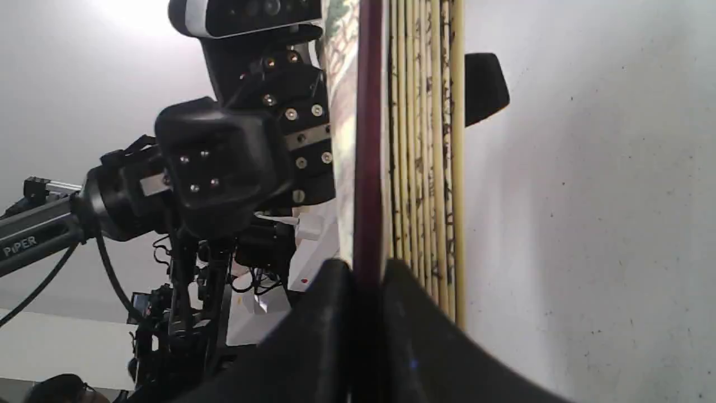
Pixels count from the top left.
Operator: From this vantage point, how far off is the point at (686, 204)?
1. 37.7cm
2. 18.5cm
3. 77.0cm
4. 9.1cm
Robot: 2
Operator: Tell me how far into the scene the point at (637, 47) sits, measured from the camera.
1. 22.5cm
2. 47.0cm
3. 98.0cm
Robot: 1
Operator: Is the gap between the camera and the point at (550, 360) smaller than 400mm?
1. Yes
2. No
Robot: 1
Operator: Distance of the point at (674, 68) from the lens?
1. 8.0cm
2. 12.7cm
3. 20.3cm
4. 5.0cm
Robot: 3
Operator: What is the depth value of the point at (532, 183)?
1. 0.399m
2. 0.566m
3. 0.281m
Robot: 3
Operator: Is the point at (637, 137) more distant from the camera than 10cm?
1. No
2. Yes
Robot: 2
